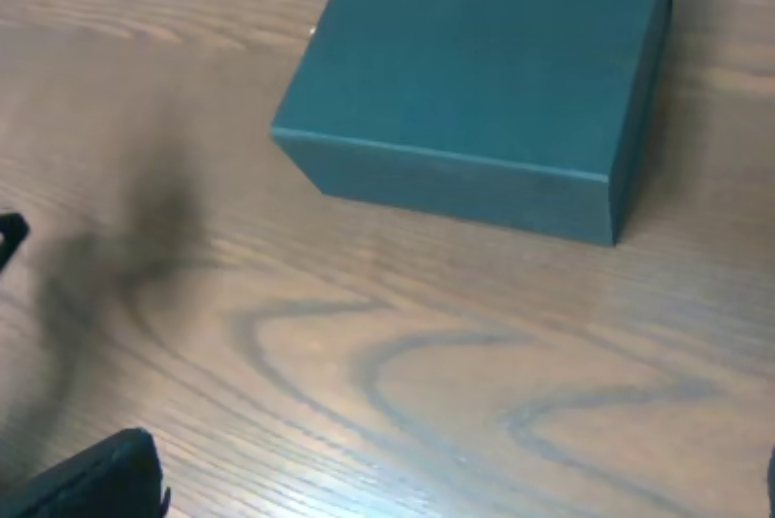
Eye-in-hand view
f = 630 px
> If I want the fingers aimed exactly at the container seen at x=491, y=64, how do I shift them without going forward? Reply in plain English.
Lining the jaws up with the container seen at x=491, y=64 requires a translation of 0.7 in right and 0.7 in up.
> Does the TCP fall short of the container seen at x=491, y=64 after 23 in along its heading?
No.
